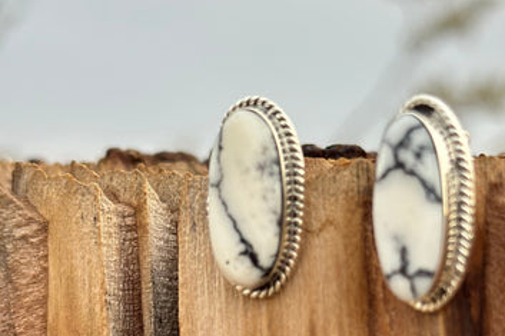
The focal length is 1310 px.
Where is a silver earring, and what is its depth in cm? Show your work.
Position in the image: (424, 205)
Opposite edges: (424, 96), (424, 310)
Size in the image = 310 − 96 = 214 px
Real size ≈ 2.1 cm
Distance from the camera = focal length × real size / size in the image = 1310 × 2.1 / 214 = 12.9 cm
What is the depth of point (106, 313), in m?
0.154
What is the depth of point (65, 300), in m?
0.157
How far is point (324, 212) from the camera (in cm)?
13.9
